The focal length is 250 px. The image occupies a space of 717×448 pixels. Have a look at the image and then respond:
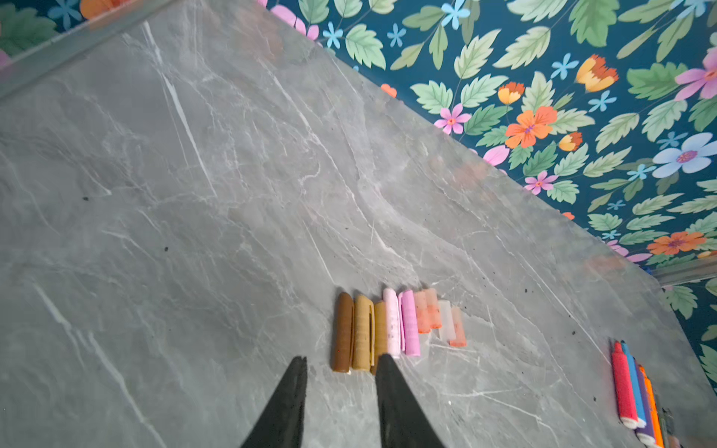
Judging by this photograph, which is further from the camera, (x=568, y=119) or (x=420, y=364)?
(x=568, y=119)

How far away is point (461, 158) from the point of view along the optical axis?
44.5cm

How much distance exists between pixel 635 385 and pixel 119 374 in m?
0.599

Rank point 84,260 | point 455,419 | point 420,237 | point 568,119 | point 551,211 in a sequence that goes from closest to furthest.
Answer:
point 84,260, point 455,419, point 420,237, point 568,119, point 551,211

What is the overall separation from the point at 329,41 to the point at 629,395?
2.167 feet

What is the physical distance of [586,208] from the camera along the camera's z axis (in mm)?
563

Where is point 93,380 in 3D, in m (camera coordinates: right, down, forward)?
(-0.142, 0.082, 0.142)

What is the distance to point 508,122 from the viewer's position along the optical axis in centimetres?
46.0

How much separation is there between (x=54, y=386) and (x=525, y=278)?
490 mm

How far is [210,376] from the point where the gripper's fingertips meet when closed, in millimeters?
120

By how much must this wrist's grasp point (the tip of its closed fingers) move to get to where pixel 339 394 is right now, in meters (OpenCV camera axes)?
(-0.003, 0.071, 0.100)

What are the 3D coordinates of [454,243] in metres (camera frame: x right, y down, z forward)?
(0.148, 0.021, 0.335)

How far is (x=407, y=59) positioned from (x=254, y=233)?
382 mm

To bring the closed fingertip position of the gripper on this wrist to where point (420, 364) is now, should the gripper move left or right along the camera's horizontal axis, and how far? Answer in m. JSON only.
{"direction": "right", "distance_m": 0.073}

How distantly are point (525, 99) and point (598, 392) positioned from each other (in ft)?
1.392

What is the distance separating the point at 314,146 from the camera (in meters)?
0.296

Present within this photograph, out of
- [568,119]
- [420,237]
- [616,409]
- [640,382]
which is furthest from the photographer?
[568,119]

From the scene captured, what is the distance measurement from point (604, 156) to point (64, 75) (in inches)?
30.33

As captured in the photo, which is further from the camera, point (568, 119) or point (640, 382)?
point (568, 119)

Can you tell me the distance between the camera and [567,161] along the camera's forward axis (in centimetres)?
49.4

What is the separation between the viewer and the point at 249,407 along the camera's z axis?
16.7cm

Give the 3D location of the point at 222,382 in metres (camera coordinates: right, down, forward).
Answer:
(-0.081, 0.097, 0.167)

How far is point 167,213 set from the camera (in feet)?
0.643

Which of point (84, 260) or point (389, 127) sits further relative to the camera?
point (389, 127)

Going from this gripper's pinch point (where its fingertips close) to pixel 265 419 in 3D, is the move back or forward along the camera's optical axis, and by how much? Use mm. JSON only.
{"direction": "back", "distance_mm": 31}

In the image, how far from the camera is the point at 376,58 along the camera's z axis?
1.397 ft

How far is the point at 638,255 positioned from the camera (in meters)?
0.634
